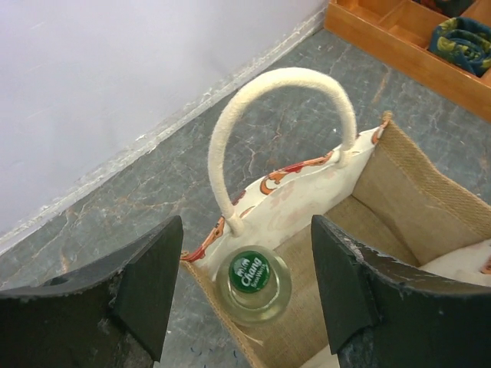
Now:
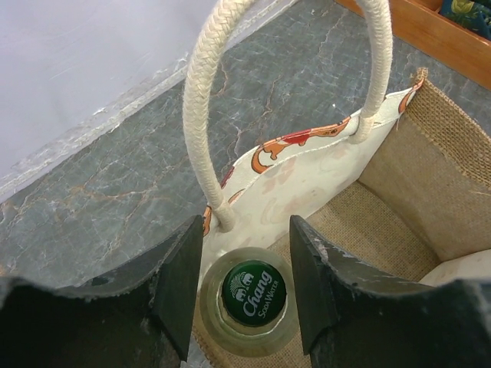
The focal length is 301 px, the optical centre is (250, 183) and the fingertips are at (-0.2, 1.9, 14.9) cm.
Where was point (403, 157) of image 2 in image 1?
[380, 177]
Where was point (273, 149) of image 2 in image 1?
[276, 177]
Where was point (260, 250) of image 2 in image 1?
[261, 248]
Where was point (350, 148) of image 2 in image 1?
[337, 171]
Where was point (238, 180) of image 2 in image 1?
[249, 200]
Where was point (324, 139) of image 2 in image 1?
[315, 167]
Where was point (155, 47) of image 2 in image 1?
[185, 86]
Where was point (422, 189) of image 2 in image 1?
[396, 203]
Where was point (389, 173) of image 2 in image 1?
[372, 190]
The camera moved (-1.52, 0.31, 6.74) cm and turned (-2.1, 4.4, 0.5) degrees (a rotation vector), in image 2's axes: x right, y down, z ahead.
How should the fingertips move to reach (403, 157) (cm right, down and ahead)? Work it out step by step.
Match in image 1: (380, 177)
Lens distortion: small
With the camera's turn undone = (380, 177) rotated by (2.1, -4.4, -0.5) degrees = (353, 165)
Disparity in x = 353 - 403 = -50 px
Pixels from centre = 353 - 250 = 103 px
Depth = (focal length × move right - pixels from centre × move ahead) / disparity = (301 × (-1.52) - 103 × 6.74) / (-50) = (-457.52 - 694.22) / (-50) = -1151.74 / (-50) = 23.0 cm
Right of the camera = (x - centre x) × depth / focal length = (403 - 250) × 23.0 / 301 = 11.7 cm
Down from the camera = (y - centre y) × depth / focal length = (157 - 183) × 23.0 / 301 = -2.0 cm
Offset = (right, down, depth) - fingertips = (11.7, -2.0, 23.0) - (-0.2, 1.9, 14.9) = (11.9, -3.9, 8.1) cm
Between the fingers? no
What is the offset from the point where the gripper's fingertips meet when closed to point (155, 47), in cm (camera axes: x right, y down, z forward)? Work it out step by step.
Match in image 1: (185, 86)
Lens distortion: small
With the camera's turn undone = (185, 86) rotated by (2.1, -4.4, -0.5) degrees = (158, 72)
Disparity in y = 72 - 47 = 25 px
Pixels from centre = 72 - 183 = -111 px
Depth = (focal length × move down - pixels from centre × move ahead) / disparity = (301 × 0.31 - (-111) × 6.74) / 25 = (93.31 - (-748.14)) / 25 = 841.45 / 25 = 33.7 cm
Right of the camera ≈ -10.7 cm
Down from the camera ≈ -15.4 cm
Offset = (right, down, depth) - fingertips = (-10.7, -15.4, 33.7) - (-0.2, 1.9, 14.9) = (-10.5, -17.3, 18.8) cm
Between the fingers? no
